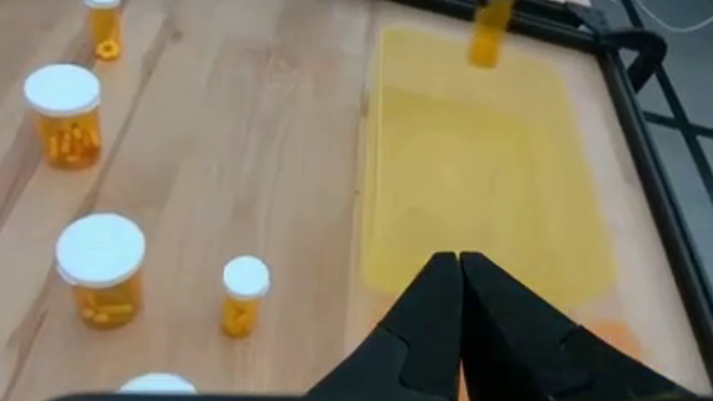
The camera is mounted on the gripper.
distance camera to the point at (24, 265) (cm):
38.5
3D distance between the point at (283, 326) and the point at (626, 68) (cm):
53.5
the point at (24, 127) depth value (cm):
45.0
the point at (626, 68) distance from lens (cm):
68.5
